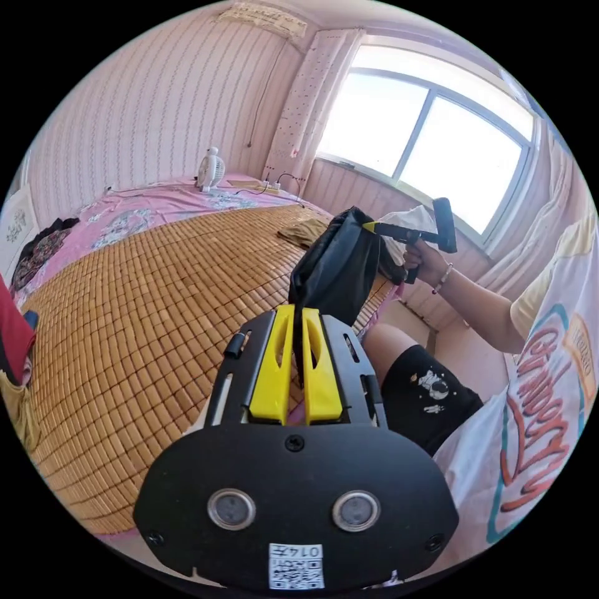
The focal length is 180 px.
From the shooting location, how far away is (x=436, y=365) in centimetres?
31.6

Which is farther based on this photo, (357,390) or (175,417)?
(175,417)

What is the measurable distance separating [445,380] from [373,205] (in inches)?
62.18

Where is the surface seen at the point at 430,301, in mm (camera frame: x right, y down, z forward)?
(1224, -44, 1410)

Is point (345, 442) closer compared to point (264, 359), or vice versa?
point (345, 442)

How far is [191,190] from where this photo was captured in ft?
2.93

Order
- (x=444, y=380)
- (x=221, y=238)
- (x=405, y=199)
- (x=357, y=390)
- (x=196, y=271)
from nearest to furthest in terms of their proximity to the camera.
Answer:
(x=357, y=390) → (x=444, y=380) → (x=196, y=271) → (x=221, y=238) → (x=405, y=199)

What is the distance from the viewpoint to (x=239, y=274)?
49.5 centimetres

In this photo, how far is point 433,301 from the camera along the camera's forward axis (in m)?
1.39

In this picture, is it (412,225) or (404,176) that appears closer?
(412,225)

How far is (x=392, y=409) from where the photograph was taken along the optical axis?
0.31m

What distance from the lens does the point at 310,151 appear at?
1.35 m

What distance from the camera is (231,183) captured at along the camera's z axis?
3.850ft

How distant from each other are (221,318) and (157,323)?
15.5cm

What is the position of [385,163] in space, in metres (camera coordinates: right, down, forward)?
(0.804, -1.373, 1.240)

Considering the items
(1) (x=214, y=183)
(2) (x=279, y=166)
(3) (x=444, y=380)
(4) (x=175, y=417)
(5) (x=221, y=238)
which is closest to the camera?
(4) (x=175, y=417)

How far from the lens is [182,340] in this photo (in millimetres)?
314

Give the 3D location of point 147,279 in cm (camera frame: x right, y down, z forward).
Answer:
(-44.3, -7.5, 38.0)

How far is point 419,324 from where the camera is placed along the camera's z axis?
60.05 inches

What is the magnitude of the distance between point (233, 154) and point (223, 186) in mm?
780

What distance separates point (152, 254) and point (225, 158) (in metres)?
1.65

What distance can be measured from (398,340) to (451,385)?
0.17 m

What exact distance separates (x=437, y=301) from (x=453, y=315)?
20.6cm
